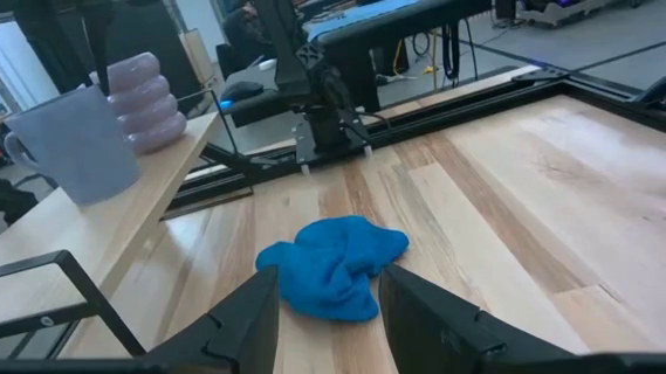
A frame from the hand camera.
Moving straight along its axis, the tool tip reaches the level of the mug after 24.5 cm.
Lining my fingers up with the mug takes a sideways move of 21.5 cm to the left.
